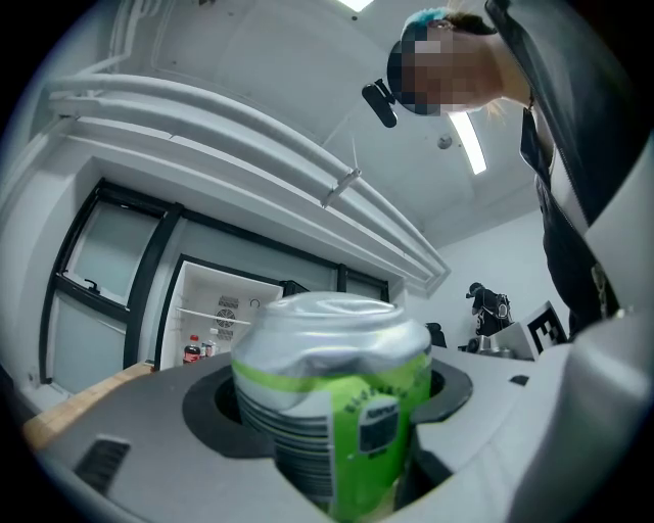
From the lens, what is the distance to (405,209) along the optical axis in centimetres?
259.9

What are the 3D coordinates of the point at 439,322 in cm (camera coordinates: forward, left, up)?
(214.9, -184.9, -97.8)

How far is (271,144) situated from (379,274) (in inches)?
71.54

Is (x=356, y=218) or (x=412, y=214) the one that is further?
(x=412, y=214)

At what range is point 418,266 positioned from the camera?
7.203ft

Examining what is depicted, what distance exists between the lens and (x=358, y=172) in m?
0.883

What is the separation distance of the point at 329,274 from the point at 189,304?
53.00 inches

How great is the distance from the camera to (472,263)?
198.2 centimetres

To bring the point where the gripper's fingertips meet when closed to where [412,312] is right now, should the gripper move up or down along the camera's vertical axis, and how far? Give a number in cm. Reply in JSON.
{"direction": "down", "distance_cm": 63.0}

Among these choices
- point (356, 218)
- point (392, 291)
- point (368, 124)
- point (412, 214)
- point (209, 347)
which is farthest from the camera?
point (412, 214)

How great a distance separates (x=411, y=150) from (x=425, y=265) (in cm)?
167.5

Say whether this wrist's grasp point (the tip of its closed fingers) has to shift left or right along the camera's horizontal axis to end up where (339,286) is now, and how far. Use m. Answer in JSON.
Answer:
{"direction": "right", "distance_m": 0.111}

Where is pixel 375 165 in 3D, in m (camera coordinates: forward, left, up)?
(1.979, -0.684, 1.428)

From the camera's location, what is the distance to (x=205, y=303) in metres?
0.558

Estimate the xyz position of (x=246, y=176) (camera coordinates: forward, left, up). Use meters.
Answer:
(0.978, 0.607, 0.651)

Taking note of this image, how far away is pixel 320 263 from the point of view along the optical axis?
5.432 feet

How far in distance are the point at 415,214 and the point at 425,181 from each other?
29.90 inches

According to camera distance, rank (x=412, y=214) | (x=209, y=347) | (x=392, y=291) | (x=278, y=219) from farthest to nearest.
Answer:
(x=412, y=214), (x=392, y=291), (x=278, y=219), (x=209, y=347)

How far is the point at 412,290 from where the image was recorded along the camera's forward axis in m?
2.167

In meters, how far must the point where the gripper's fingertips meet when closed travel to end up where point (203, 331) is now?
0.717

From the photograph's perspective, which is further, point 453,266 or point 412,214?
point 412,214

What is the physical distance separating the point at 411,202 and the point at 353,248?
1.834 m

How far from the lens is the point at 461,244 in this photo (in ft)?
7.249

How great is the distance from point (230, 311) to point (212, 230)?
858 mm

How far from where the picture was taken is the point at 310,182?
1.020m

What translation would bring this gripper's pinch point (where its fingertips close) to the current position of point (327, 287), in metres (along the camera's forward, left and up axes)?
(1.521, 0.020, -0.203)

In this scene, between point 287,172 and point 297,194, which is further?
point 297,194
